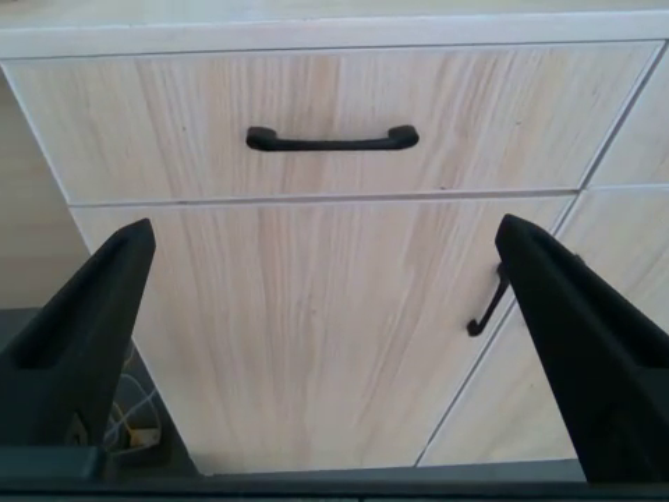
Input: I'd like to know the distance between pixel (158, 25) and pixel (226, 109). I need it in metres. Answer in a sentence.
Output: The real-world distance between pixel (158, 25) and pixel (226, 109) is approximately 0.068 meters.
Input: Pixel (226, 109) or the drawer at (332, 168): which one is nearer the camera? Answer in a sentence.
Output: Between pixel (226, 109) and the drawer at (332, 168), the one that comes first in depth is pixel (226, 109).
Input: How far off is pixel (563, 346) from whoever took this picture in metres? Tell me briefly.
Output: The camera's distance to pixel (563, 346) comes out to 0.099 meters.
